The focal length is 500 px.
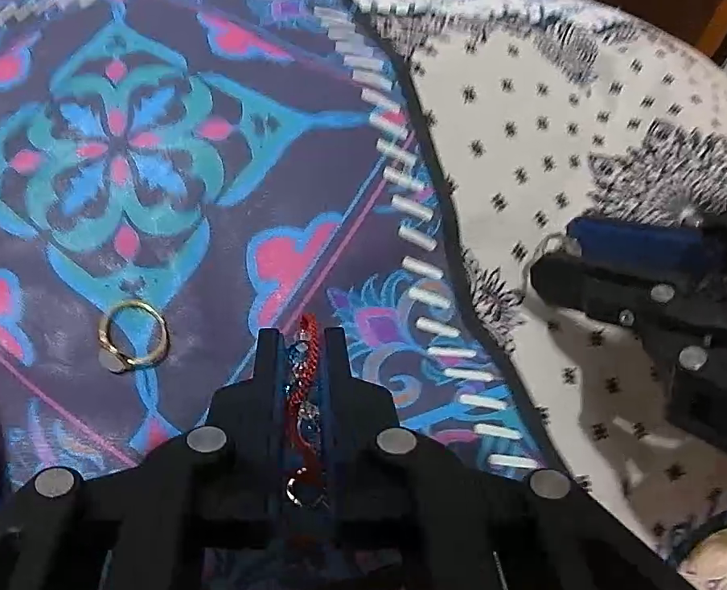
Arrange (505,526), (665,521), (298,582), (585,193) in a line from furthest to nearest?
(585,193), (665,521), (298,582), (505,526)

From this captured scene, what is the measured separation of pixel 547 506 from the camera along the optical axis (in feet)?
0.226

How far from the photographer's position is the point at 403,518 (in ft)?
0.239

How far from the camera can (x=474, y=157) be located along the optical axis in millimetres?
179

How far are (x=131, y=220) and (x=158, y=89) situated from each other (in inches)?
1.86

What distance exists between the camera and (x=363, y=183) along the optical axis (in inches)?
6.16

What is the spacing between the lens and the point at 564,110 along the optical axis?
8.05 inches

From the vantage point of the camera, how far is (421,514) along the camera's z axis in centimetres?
6.8

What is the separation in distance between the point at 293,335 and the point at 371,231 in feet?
0.136

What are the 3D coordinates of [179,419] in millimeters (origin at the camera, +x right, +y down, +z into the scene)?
(-46, 33, 119)

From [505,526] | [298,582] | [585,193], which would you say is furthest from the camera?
[585,193]

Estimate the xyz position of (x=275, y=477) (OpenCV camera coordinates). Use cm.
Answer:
(-1.4, 3.1, 7.7)

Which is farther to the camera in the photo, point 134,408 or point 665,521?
point 665,521

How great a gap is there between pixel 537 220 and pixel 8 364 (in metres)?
0.187

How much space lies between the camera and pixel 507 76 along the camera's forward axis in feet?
0.642

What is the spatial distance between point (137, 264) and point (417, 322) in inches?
3.38

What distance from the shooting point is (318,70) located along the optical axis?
0.537ft

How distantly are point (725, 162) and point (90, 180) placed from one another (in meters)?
0.254

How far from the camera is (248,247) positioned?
0.140 meters

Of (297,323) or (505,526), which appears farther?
(297,323)

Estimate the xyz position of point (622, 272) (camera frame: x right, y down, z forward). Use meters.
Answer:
(0.076, -0.004, 0.131)

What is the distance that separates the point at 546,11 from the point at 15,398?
307 millimetres

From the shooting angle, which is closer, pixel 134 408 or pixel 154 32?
pixel 134 408
